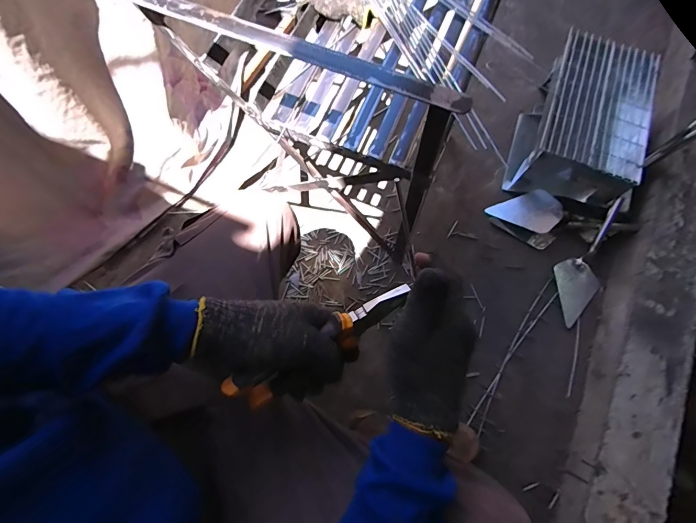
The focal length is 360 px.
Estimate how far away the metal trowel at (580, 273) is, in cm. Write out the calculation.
Edges: (624, 194), (567, 328)
Actual span ≈ 36.5 cm
Apparent span = √((624 − 567)² + (328 − 194)²) = 146 px
Depth = focal length × actual span / apparent span = 360 × 36.5 / 146 = 90.0 cm
